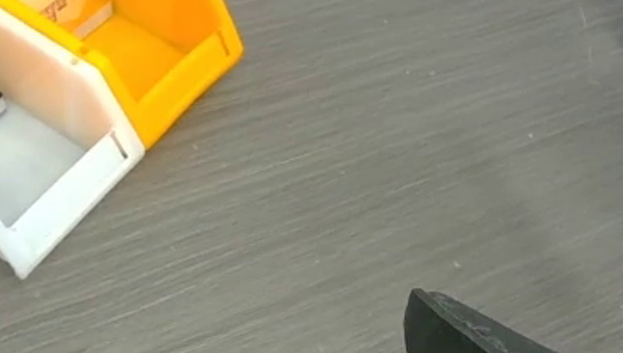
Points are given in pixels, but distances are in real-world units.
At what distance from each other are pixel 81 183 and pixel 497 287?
11.36 inches

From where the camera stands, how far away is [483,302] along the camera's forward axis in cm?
51.4

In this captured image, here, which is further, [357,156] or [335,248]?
[357,156]

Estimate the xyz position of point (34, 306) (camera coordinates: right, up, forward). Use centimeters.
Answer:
(-17.1, -8.0, 43.3)

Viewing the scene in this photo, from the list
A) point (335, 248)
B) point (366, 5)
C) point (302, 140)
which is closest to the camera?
point (335, 248)

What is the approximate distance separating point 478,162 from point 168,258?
25.2 cm

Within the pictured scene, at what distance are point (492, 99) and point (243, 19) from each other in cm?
21.3

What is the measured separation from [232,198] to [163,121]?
0.072 metres

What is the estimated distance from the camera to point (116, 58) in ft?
1.819

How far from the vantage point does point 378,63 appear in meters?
0.619

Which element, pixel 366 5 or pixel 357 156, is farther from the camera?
pixel 366 5

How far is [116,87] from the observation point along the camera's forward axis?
1.510 feet

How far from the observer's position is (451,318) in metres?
0.126

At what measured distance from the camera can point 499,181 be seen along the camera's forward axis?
22.73 inches

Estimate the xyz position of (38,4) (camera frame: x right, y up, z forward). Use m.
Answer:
(-0.209, 0.132, 0.544)

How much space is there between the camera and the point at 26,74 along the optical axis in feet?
1.562

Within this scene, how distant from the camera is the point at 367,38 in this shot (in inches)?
24.93

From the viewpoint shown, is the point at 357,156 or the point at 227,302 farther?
the point at 357,156

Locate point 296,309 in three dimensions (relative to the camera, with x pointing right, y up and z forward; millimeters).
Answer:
(-11, -86, 476)

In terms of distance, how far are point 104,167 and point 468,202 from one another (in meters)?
0.265

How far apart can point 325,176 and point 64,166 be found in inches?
7.32

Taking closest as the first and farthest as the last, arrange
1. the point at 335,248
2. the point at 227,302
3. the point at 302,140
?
1. the point at 227,302
2. the point at 335,248
3. the point at 302,140

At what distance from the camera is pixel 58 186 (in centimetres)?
43.3
